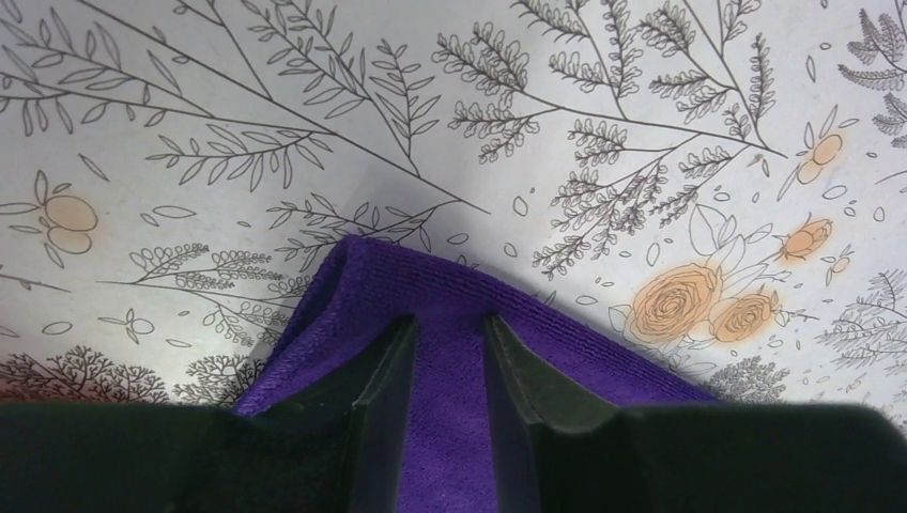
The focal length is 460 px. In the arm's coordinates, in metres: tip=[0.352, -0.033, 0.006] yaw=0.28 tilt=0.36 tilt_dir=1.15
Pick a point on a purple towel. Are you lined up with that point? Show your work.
Purple towel: pixel (379, 282)
Spot straight below the gripper: (447, 321)
Gap right in the image ≈ -0.020 m
Gap up in the image ≈ 0.020 m
Image right, in the arm's axes = (cos(yaw), sin(yaw)) = (cos(0.28), sin(0.28)) = (0.961, 0.276)
Image up, in the arm's axes = (-sin(yaw), cos(yaw)) = (-0.276, 0.961)
Move = gap right × image right + gap up × image up = -0.020 × (0.961, 0.276) + 0.020 × (-0.276, 0.961) = (-0.025, 0.014) m
Goal = tip + move = (0.352, -0.033) + (-0.025, 0.014) = (0.327, -0.019) m
Length of the move = √((-0.025)² + 0.014²) = 0.029 m
Lined up (within 0.02 m)? 0.029 ≥ 0.02, so no
